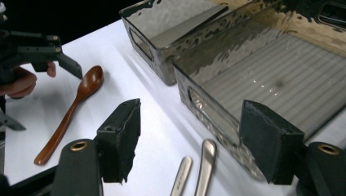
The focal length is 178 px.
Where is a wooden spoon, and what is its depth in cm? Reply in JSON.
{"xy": [68, 113], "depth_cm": 28.4}
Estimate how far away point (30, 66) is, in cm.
38.5
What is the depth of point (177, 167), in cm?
21.0
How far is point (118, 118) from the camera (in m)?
0.076
